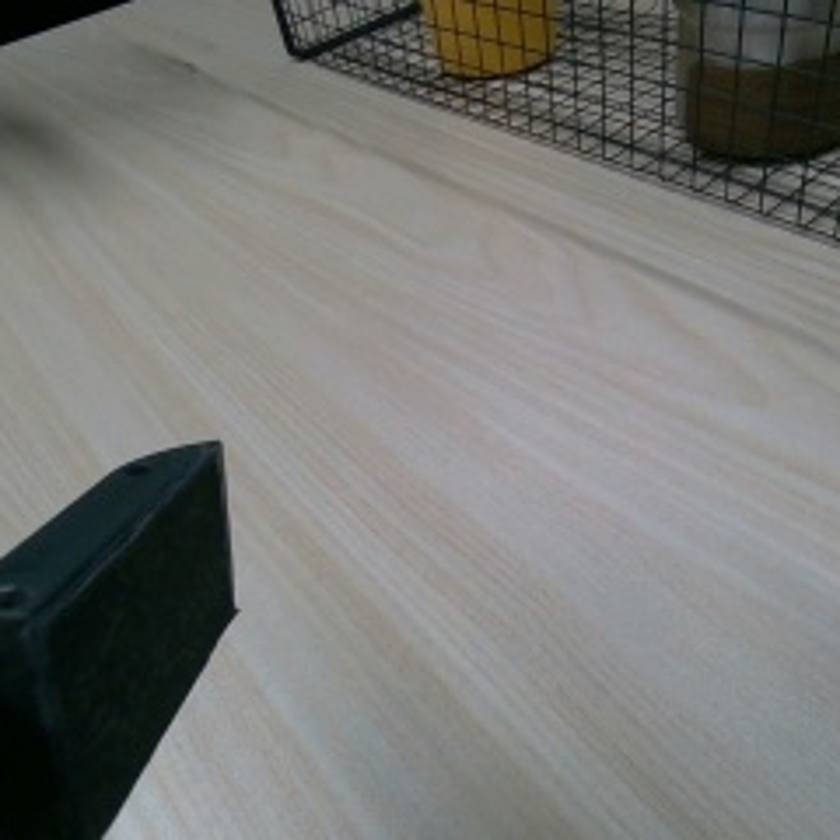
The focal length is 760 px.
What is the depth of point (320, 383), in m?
0.219
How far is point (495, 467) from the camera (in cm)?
18.7
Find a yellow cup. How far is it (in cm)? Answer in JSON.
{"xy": [488, 43], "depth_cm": 34.8}
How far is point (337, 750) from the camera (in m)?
0.143
